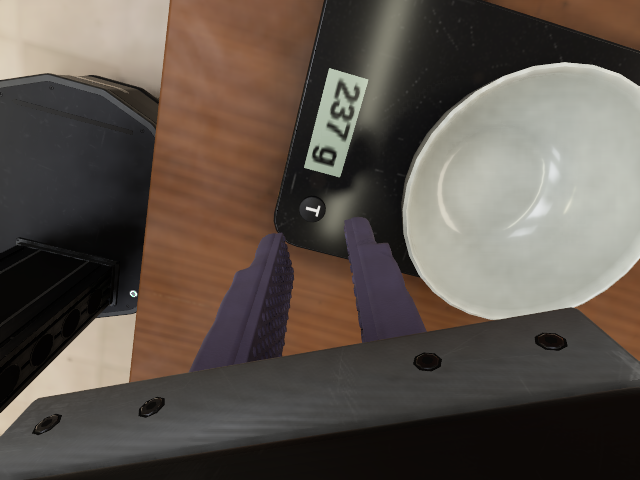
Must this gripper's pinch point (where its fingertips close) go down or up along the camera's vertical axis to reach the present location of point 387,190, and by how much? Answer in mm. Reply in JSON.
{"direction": "up", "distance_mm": 36}

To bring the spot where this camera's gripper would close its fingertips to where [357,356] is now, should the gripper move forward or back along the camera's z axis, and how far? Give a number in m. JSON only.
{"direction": "back", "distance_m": 0.115}

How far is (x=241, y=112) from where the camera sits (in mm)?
249

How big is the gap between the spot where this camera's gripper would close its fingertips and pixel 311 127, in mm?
88

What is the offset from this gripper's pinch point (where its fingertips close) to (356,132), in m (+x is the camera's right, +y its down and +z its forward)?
(0.023, -0.070, 0.050)

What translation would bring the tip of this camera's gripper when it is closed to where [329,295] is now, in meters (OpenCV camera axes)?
(0.008, 0.039, 0.112)

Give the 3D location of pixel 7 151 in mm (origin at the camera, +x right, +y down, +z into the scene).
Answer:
(-690, -195, 844)

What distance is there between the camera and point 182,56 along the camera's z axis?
23.7 centimetres

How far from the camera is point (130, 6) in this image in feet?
3.15

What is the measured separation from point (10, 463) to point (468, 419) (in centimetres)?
7.5

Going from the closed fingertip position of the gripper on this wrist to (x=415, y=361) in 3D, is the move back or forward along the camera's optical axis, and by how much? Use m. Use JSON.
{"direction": "back", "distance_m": 0.119}

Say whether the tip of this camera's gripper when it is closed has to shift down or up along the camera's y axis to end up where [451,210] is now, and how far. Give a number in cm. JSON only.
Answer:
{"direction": "up", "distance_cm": 2.3}

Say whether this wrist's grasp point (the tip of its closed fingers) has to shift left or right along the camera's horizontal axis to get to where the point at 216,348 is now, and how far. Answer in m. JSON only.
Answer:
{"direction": "left", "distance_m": 0.027}

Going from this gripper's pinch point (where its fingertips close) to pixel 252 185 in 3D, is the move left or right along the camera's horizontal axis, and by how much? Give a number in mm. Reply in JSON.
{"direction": "left", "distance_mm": 46}

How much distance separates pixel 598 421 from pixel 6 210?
1.15m

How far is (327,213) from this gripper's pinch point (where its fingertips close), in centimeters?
7.3

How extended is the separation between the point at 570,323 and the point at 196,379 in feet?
0.23

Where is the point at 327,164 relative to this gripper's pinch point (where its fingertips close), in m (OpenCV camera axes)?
(0.006, -0.052, 0.057)

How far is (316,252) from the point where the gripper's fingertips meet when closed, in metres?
0.10

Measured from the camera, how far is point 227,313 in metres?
0.12
